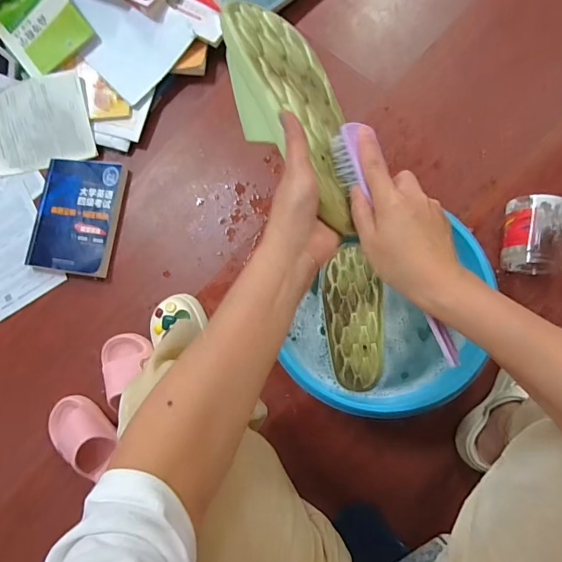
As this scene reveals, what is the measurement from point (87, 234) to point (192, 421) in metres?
0.714

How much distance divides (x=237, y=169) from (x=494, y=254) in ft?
1.833

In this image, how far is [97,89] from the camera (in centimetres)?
88.6

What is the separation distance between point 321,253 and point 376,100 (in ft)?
2.120

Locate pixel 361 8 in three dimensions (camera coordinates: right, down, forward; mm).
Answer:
(180, -610, 903)

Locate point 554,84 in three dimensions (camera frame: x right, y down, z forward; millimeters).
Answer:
(560, -400, 821)

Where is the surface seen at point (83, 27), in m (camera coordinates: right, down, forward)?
(-0.439, -0.560, 0.893)

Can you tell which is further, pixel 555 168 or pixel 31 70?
pixel 31 70

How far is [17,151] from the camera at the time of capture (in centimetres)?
94.3

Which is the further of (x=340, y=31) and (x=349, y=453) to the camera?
(x=340, y=31)

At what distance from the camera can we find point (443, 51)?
0.860 metres

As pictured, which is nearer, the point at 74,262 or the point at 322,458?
the point at 322,458

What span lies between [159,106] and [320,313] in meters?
0.606

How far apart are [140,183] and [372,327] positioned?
1.955ft

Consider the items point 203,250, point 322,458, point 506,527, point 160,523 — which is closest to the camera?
point 160,523

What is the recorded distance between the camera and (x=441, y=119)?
0.836 m

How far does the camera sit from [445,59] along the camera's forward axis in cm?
85.5

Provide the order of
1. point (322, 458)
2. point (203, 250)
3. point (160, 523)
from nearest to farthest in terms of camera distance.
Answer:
point (160, 523) → point (322, 458) → point (203, 250)

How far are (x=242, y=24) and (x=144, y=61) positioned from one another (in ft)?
2.080

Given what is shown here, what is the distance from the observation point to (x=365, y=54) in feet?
2.892

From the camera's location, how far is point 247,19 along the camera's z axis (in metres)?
0.389

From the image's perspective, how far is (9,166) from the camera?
0.944 m

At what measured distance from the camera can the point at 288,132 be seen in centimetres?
34.6
